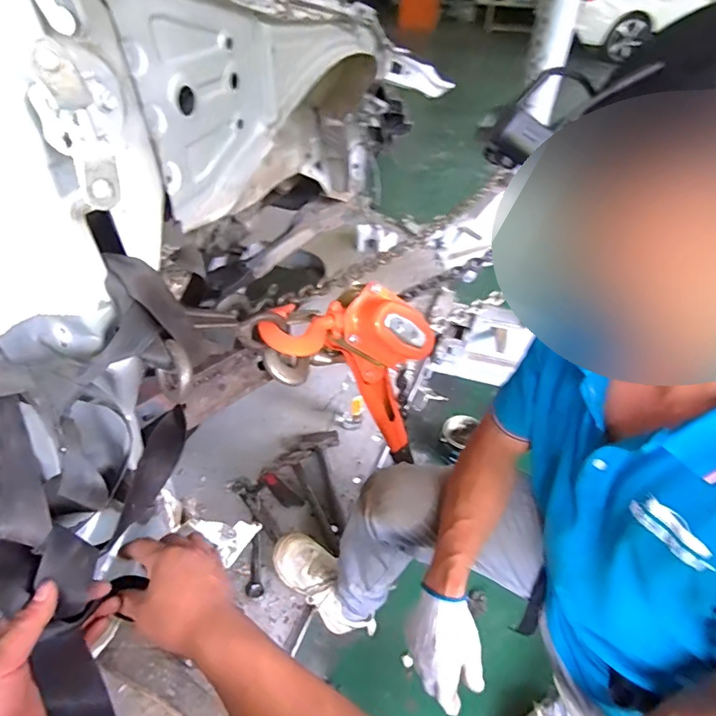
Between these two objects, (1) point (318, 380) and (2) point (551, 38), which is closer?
(1) point (318, 380)

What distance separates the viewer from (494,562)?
30.31 inches

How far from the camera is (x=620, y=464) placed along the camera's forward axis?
0.510 m

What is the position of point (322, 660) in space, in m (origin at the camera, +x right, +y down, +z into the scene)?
(-0.102, 0.865, 1.393)

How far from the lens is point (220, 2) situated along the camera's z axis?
520 millimetres

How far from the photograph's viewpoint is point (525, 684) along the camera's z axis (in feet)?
4.160

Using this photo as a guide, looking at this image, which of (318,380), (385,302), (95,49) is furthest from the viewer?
(318,380)

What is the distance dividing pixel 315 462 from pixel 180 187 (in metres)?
0.867

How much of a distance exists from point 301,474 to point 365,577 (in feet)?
1.366

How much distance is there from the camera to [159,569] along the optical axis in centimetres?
46.2

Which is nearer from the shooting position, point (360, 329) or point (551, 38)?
point (360, 329)

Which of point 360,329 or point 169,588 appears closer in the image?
point 169,588

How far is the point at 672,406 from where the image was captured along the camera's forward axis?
18.09 inches

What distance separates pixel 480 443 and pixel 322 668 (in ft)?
3.444

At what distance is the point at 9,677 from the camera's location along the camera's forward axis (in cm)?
38.2

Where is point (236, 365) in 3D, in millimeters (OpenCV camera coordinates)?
(-184, 12, 738)

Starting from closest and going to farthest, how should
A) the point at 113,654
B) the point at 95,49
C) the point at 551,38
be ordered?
the point at 95,49 < the point at 113,654 < the point at 551,38

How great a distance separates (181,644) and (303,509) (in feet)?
2.550

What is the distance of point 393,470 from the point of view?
2.451ft

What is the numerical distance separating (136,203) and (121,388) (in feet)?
0.635

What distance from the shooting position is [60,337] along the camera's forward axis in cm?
49.0

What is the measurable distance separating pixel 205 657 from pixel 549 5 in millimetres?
2140

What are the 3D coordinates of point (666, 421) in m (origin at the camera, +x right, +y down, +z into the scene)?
(0.293, 0.060, 0.462)
